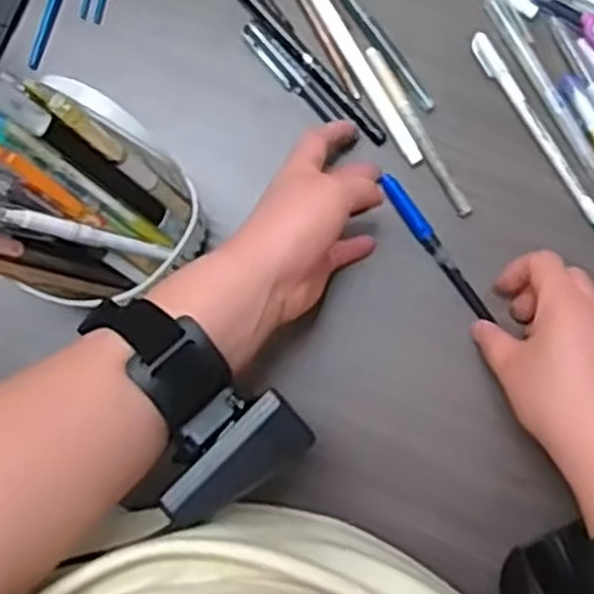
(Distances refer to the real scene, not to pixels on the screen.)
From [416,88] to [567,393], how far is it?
20.3 centimetres

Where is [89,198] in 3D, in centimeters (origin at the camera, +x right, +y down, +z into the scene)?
(-11.3, -5.4, 44.7)

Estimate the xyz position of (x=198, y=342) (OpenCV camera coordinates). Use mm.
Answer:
(-43, 18, 371)

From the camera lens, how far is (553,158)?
1.648ft

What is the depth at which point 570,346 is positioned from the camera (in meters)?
0.428

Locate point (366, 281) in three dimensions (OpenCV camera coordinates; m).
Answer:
(0.042, -0.011, 0.507)

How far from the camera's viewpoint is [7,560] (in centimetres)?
33.8

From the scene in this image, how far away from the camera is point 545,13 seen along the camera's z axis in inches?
20.03

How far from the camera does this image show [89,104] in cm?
38.1

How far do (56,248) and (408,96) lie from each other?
0.756 feet

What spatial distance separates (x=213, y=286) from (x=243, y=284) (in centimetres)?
1.4

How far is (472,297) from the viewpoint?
19.68 inches

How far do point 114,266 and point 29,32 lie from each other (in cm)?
17.9

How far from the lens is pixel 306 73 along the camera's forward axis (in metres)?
0.507

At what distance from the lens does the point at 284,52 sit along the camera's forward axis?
1.666 feet

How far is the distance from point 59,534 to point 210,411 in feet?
0.254

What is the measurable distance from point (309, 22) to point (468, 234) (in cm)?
16.8

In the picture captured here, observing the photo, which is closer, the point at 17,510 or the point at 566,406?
the point at 17,510

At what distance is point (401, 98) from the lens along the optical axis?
0.504 meters
